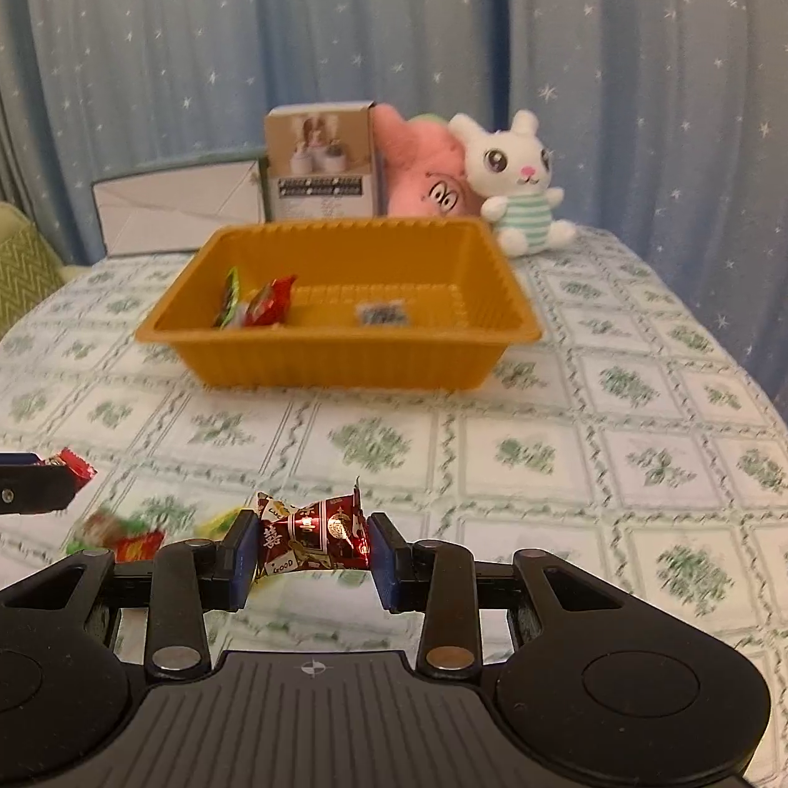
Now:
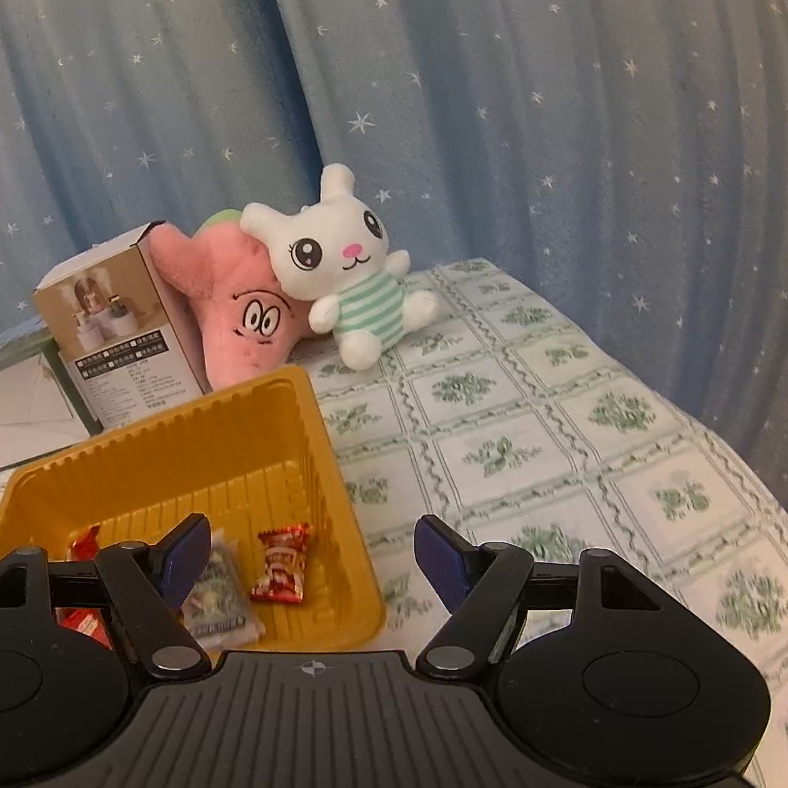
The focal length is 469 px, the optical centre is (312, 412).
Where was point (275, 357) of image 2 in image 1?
hidden
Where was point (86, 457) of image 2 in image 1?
[295, 232]
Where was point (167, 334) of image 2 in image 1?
[366, 182]
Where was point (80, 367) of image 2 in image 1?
[281, 185]
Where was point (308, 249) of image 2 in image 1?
[497, 158]
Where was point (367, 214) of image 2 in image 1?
[544, 152]
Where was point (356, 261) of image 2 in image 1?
[528, 179]
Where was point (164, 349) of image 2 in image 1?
[359, 193]
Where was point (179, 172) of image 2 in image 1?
[384, 78]
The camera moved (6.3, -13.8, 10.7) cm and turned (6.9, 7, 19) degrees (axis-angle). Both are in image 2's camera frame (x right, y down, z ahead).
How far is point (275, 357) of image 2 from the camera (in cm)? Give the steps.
In image 1: hidden, so can't triangulate
Depth by eye ~ 45.0 cm
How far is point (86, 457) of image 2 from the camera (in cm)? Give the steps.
In image 1: (295, 232)
Lens distortion: too large to triangulate
Depth by eye ~ 34.1 cm
